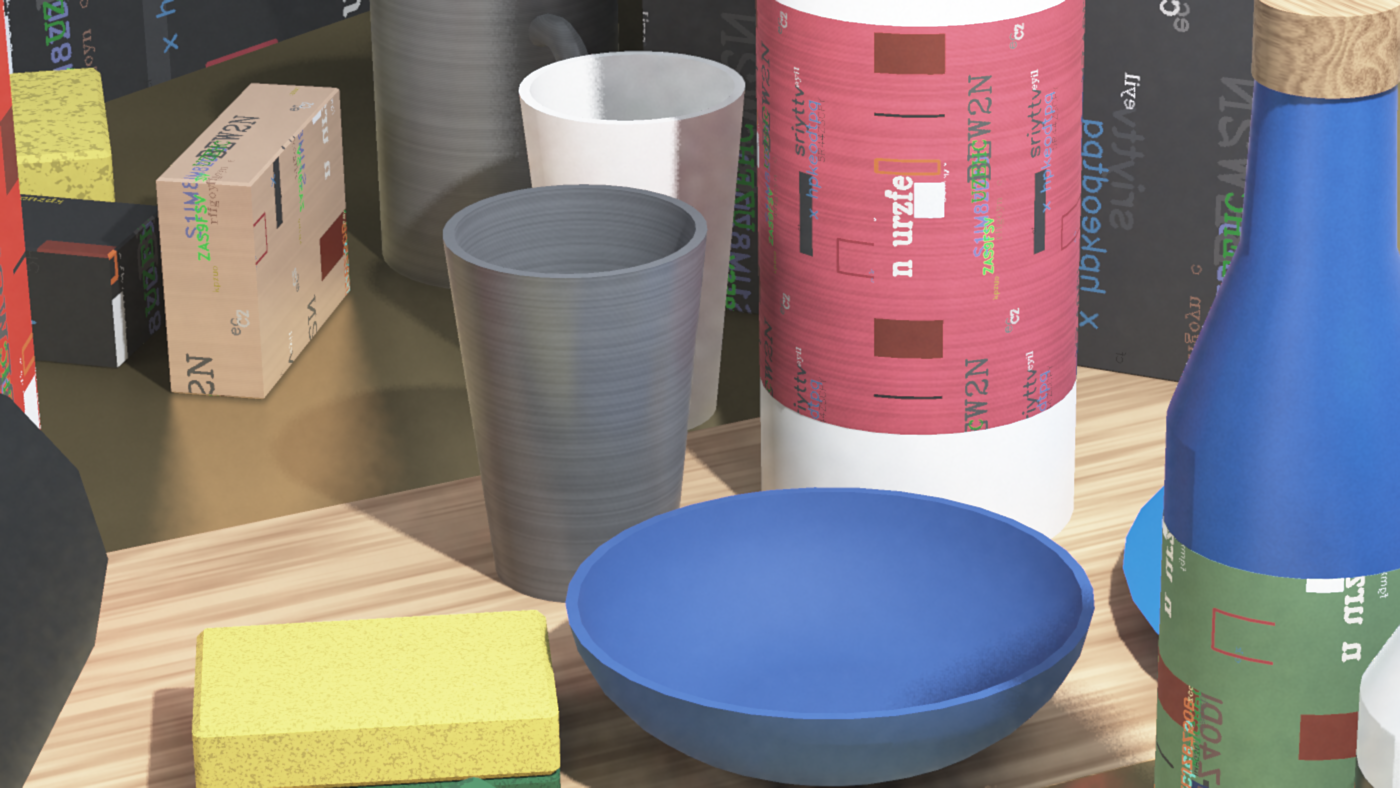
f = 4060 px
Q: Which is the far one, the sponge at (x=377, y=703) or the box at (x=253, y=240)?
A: The box
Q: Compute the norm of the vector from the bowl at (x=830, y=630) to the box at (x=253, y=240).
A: 0.245 m
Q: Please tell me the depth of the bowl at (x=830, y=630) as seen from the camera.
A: 1.056 m
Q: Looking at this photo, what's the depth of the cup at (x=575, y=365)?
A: 1.054 m
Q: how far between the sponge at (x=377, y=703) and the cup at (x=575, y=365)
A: 0.117 m
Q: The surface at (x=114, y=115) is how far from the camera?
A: 1.466 m
